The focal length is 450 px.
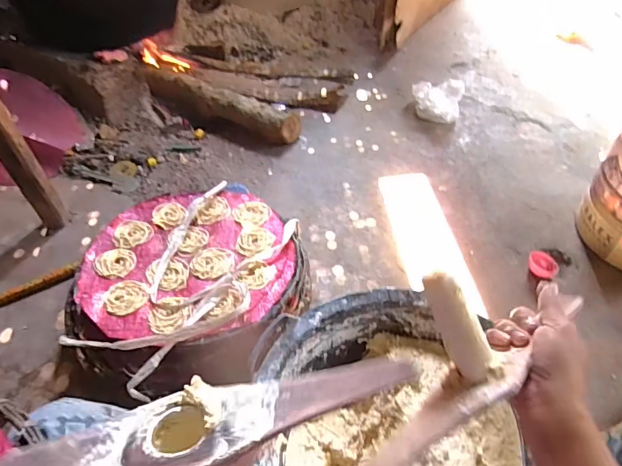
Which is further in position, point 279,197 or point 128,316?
point 279,197

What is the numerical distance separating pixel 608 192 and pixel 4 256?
1336 mm

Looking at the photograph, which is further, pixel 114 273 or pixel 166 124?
pixel 166 124

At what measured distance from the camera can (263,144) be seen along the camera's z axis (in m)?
1.287

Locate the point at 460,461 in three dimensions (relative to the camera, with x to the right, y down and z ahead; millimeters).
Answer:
(209, 319, 625)

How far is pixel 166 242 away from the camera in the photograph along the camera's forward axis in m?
0.844

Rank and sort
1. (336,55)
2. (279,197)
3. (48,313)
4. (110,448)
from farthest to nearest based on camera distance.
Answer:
(336,55) > (279,197) > (48,313) > (110,448)

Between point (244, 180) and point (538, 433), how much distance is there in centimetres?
95.3

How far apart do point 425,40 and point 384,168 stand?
751 mm

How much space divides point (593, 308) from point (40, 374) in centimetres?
109.5

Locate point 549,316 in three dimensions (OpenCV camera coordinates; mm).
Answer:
(224, 79, 420)

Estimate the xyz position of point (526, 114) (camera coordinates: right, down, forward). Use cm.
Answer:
(64.6, -35.5, 133.9)

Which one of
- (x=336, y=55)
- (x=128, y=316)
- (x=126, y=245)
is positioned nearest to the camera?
(x=128, y=316)

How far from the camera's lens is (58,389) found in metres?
0.809

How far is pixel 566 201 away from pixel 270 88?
36.38 inches

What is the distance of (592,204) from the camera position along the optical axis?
3.210 feet

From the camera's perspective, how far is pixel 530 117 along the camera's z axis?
133.0cm

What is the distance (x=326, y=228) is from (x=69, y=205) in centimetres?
66.0

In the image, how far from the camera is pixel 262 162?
1.244 m

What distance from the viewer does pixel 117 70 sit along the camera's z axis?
4.216 feet

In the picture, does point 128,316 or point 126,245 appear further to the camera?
point 126,245

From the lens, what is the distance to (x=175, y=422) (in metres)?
0.296

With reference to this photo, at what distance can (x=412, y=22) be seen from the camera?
162.0 centimetres
